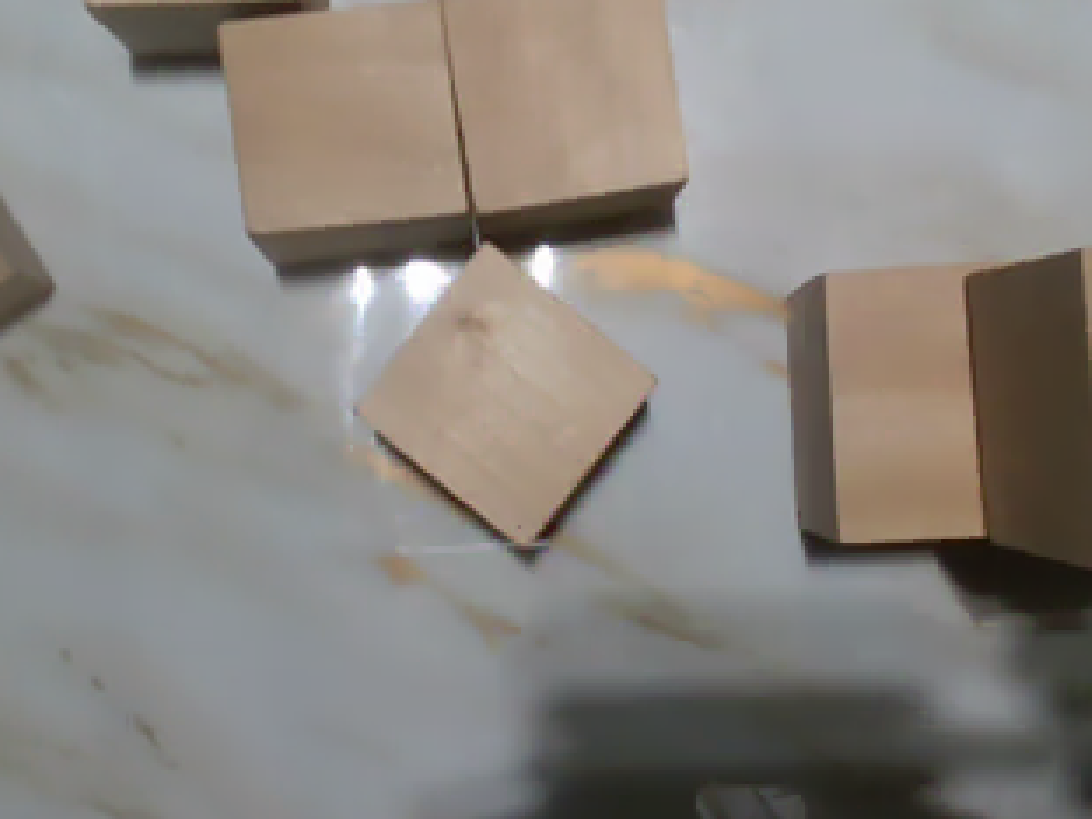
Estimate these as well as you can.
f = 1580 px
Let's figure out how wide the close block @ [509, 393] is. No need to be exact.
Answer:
5 cm.
